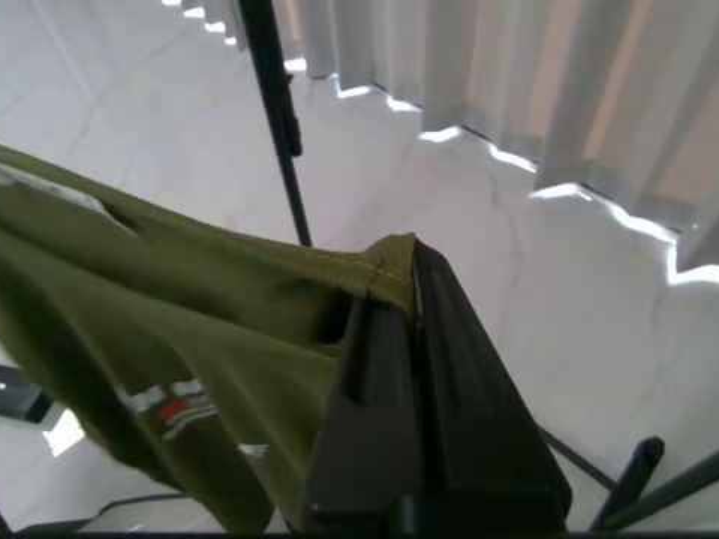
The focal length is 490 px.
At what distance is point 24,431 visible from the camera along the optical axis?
1.01 meters

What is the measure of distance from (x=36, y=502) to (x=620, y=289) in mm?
1307

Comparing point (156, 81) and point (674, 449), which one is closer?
point (674, 449)

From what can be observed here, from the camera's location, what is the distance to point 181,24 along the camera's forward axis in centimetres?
216.4

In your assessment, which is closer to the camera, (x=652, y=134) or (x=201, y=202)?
(x=652, y=134)

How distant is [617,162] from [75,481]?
4.596ft

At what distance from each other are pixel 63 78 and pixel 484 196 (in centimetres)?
176.2

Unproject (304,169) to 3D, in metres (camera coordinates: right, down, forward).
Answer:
(-0.166, -0.303, 1.490)

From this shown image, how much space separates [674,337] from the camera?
1054mm

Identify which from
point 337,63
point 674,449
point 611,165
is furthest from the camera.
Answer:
point 337,63

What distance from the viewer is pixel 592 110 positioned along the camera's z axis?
1161 mm

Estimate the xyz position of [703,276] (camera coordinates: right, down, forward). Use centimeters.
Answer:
(80.8, 1.6, 113.5)

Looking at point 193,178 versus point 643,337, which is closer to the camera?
point 643,337

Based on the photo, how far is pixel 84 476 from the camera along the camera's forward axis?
37.22 inches

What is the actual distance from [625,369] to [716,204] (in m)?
0.39

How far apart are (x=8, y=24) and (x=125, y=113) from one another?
3.786 ft

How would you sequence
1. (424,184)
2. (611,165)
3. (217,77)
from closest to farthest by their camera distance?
(611,165)
(424,184)
(217,77)

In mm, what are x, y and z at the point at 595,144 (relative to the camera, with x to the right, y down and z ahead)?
(597, -317, 1229)

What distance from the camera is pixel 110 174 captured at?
1563 mm

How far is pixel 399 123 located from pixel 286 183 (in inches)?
32.58

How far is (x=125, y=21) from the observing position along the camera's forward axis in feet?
7.34

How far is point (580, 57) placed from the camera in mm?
1060

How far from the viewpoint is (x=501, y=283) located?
1176mm
